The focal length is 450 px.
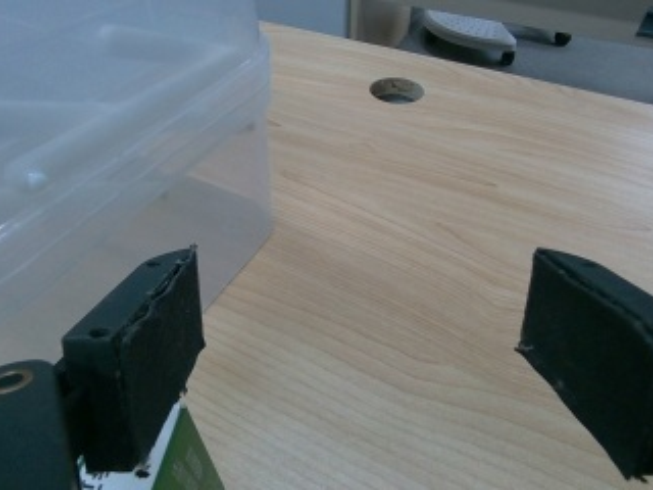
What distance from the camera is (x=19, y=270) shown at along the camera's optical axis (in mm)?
127

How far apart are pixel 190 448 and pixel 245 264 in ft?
0.519

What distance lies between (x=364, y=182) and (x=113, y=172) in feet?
0.641

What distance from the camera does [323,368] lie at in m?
0.216

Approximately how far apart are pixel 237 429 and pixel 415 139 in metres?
0.255

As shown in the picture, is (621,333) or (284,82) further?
(284,82)

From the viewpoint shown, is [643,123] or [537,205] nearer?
[537,205]

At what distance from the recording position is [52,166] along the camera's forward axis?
13.3cm

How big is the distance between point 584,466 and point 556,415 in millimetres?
22

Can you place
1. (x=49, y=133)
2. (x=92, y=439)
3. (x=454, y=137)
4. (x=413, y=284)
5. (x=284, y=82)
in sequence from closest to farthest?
(x=92, y=439) < (x=49, y=133) < (x=413, y=284) < (x=454, y=137) < (x=284, y=82)

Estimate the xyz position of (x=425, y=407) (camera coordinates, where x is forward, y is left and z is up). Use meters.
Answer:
(0.202, -0.045, -0.074)

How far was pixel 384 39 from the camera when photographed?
5.704 feet

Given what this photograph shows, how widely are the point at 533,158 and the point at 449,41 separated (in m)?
1.690

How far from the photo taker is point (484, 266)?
262 mm

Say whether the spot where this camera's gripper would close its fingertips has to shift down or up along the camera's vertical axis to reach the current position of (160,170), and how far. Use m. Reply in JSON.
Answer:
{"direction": "up", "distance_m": 0.034}

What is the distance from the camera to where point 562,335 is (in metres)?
0.084

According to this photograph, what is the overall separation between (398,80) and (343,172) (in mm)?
155

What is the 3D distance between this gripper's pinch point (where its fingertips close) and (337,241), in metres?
0.163

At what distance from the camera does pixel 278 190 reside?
31.0cm

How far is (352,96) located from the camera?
403mm

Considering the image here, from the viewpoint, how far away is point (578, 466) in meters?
0.185

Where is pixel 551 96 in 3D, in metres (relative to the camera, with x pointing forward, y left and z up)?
(0.404, -0.206, 0.135)

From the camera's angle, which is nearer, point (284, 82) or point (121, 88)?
point (121, 88)

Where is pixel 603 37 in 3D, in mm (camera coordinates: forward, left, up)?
(1187, -743, 557)

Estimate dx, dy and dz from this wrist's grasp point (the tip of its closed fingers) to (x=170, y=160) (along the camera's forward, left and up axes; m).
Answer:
(0.055, 0.067, 0.039)

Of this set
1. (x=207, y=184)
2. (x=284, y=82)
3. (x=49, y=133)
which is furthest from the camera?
(x=284, y=82)

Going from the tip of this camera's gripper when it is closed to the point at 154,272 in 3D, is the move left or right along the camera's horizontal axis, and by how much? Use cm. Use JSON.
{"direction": "left", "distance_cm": 4.1}
